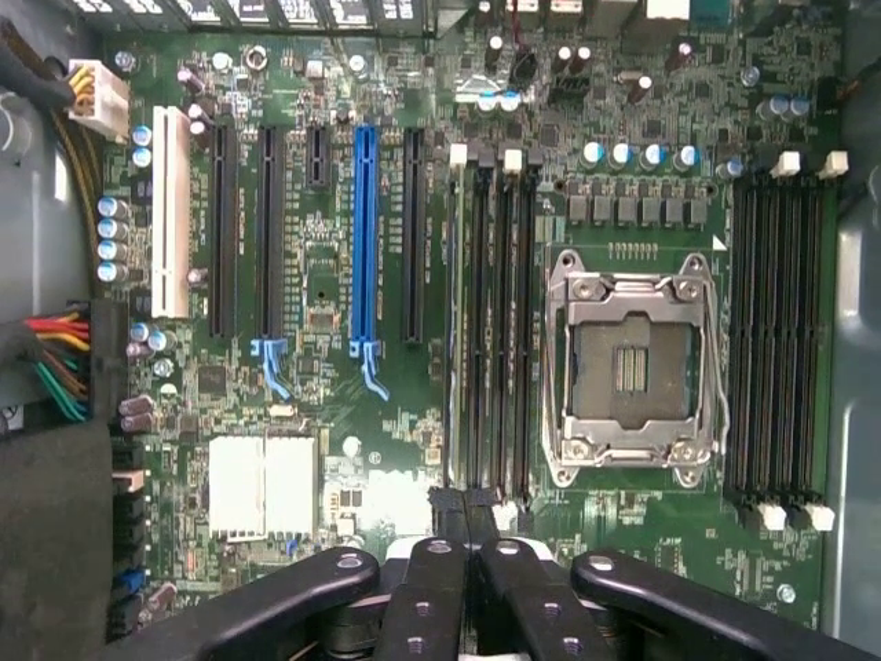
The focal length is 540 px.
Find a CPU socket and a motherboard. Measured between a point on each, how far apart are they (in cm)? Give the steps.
CPU socket: at (631, 384), depth ≈ 23.3 cm
Motherboard: at (510, 258), depth ≈ 23.3 cm
Gap across the image ≈ 7.5 cm
Depth gap = 23.3 - 23.3 = 0.0 cm
Straight-line distance = sqrt(gap across the image^2 + depth gap^2) = sqrt(7.5^2 + 0.0^2) = 7.5 cm
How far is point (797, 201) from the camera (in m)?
0.229
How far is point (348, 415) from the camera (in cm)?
23.5
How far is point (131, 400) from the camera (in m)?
0.228
